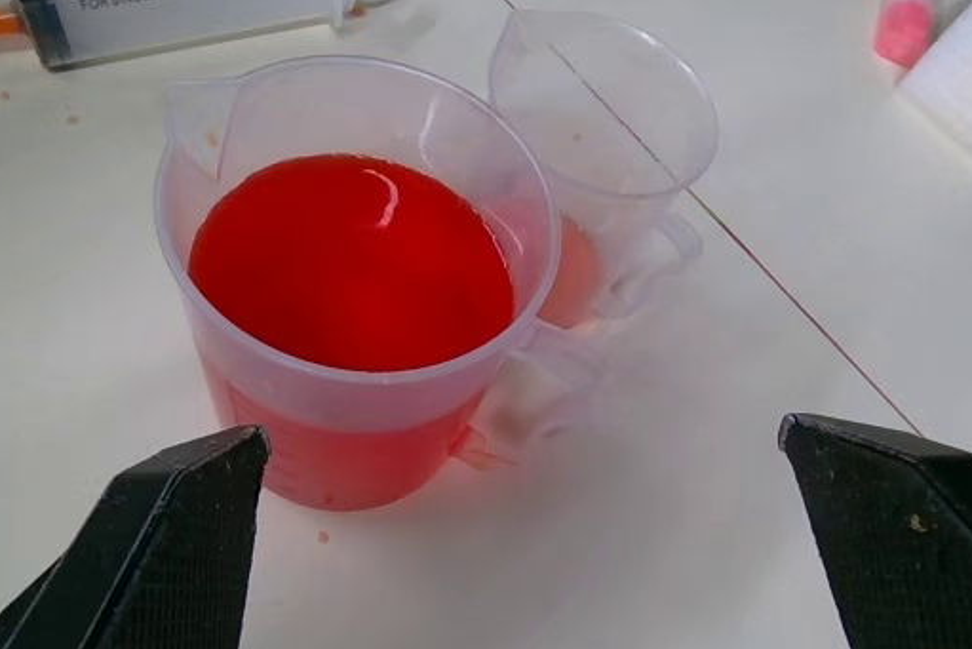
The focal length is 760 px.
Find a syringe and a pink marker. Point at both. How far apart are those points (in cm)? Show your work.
Syringe: at (88, 8), depth: about 27.0 cm
Pink marker: at (908, 8), depth: about 42.4 cm
Offset in the image plane: about 39.5 cm
Depth offset = 42.4 - 27.0 = 15.4 cm
Straight-line distance = sqrt(offset in the image plane^2 + depth offset^2) = sqrt(39.5^2 + 15.4^2) = 42.4 cm
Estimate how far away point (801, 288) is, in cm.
33.1
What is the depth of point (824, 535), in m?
0.093
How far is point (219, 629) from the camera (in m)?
0.080
